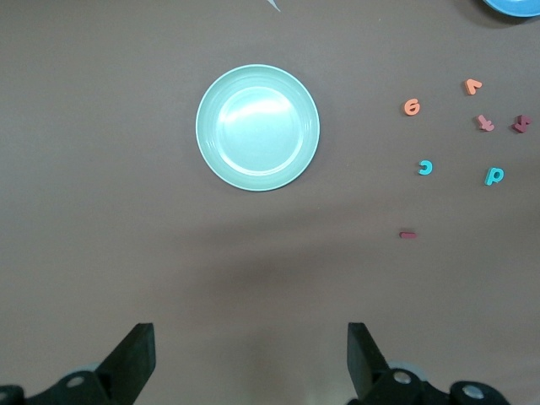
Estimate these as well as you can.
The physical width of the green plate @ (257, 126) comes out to 19.7 cm.
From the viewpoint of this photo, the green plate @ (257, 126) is 54.0 cm away.
